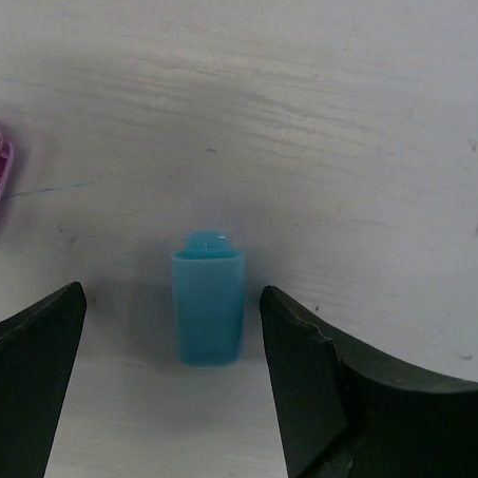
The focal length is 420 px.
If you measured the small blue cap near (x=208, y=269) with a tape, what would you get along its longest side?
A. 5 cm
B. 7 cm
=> A
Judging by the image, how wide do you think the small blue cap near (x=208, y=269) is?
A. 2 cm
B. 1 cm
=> A
